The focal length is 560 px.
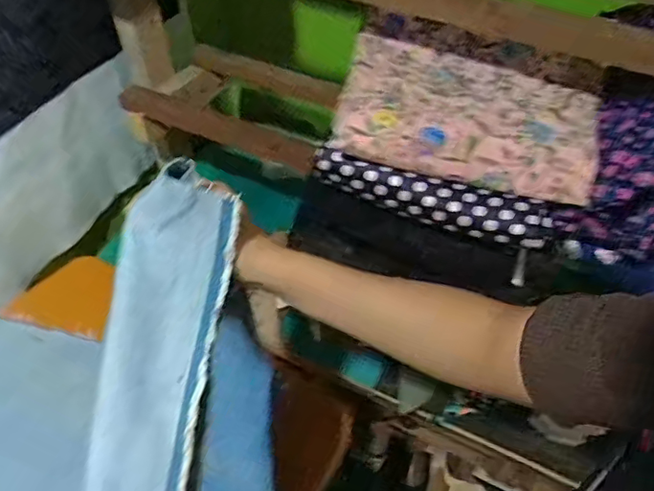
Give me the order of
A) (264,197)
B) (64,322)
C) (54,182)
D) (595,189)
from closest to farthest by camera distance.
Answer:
(595,189)
(64,322)
(54,182)
(264,197)

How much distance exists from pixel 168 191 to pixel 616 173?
1.241 ft

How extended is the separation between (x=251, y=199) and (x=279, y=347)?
30.2cm

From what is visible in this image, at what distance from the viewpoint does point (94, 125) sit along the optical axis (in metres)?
0.878

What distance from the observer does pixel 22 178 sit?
79.2 centimetres

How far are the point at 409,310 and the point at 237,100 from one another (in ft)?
2.554

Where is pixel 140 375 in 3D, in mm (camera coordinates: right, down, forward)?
(-134, 93, 406)

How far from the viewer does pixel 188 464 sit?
0.406 metres

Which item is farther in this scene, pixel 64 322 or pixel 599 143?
pixel 64 322

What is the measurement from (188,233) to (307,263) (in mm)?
95

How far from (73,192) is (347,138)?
0.557 metres

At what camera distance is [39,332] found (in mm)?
715

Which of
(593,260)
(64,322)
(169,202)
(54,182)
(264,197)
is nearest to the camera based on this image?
(169,202)

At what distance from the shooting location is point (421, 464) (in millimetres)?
1227

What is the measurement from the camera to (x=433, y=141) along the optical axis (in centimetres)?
52.5

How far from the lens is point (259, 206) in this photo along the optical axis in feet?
3.483

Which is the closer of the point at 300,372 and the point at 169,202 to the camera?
the point at 169,202

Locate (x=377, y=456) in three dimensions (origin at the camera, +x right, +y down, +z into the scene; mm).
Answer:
(111, 460, 1230)

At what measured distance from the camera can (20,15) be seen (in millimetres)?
709

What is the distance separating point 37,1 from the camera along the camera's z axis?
2.358 ft

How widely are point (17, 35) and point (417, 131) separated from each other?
53.7cm

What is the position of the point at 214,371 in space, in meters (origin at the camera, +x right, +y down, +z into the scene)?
(-0.083, 0.093, 0.415)
